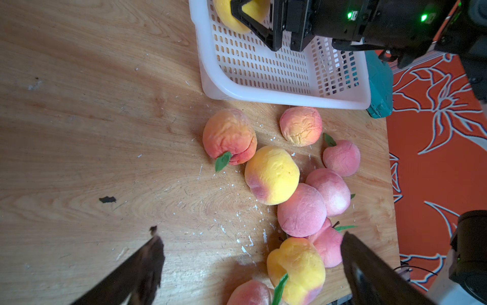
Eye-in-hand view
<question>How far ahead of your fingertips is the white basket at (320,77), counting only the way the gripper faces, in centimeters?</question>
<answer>36.7</answer>
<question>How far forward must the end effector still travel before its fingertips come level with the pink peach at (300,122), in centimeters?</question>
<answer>21.1</answer>
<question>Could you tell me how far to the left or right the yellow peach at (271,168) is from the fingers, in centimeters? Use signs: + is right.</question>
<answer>3.4</answer>
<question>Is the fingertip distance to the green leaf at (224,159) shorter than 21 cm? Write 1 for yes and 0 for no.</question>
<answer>1</answer>
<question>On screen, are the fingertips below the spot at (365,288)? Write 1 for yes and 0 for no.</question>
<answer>0</answer>
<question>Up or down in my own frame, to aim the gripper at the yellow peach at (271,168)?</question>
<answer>down</answer>
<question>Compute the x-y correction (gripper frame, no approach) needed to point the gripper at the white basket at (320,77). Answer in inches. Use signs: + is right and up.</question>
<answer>[6.9, 1.7]</answer>
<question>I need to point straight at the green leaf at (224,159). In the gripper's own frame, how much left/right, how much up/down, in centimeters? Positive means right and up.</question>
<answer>[-2.7, -2.1]</answer>
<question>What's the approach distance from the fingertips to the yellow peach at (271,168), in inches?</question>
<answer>5.0</answer>
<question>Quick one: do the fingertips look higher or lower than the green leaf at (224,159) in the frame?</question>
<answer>lower</answer>
